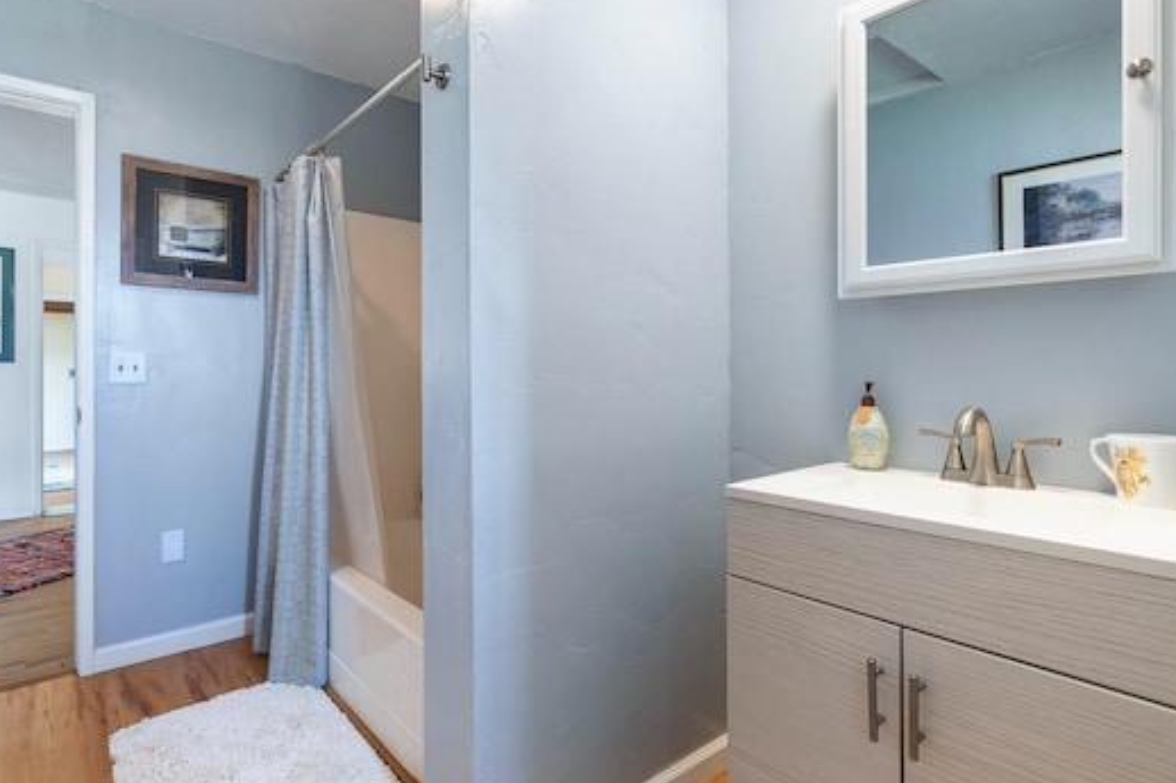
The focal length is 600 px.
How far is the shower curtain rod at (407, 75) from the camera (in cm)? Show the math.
Opposite edges: (302, 152), (452, 73)
Real size ≈ 32.6 cm
Size in pixels = √((452 − 302)² + (152 − 73)²) = 170 px
Distance from the camera = focal length × real size / size in pixels = 600 × 32.6 / 170 = 115.1 cm
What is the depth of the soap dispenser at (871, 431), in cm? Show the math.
Opposite edges: (869, 381), (868, 470)
Real size ≈ 18.5 cm
Size in pixels = √((869 − 868)² + (470 − 381)²) = 89 px
Distance from the camera = focal length × real size / size in pixels = 600 × 18.5 / 89 = 124.7 cm
